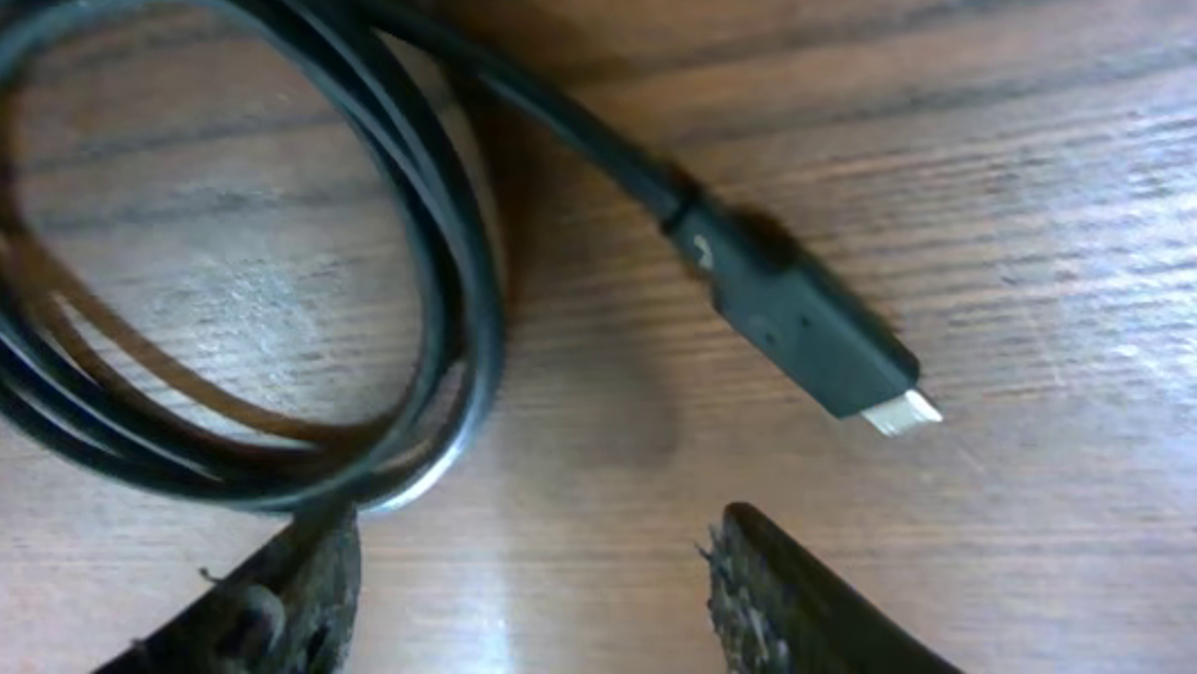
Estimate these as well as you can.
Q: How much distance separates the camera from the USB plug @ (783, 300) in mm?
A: 83
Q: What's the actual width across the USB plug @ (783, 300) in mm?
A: 11
